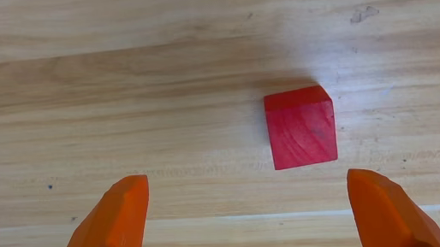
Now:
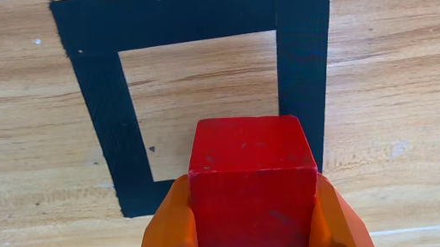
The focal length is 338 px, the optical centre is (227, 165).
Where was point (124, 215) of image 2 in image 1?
out of view
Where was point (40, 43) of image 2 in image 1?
out of view
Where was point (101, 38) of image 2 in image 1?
out of view
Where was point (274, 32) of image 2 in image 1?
out of view
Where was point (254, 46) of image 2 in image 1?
out of view
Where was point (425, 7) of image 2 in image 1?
out of view
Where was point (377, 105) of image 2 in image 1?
out of view
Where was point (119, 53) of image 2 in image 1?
out of view
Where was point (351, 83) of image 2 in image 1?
out of view
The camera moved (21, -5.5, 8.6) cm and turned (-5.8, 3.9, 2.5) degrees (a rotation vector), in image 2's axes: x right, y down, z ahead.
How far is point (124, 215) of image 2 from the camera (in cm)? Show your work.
Match in image 1: out of view, so can't triangulate
Estimated depth ≈ 17.5 cm
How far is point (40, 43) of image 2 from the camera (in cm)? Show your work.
Match in image 1: out of view, so can't triangulate
Estimated depth ≈ 13.0 cm
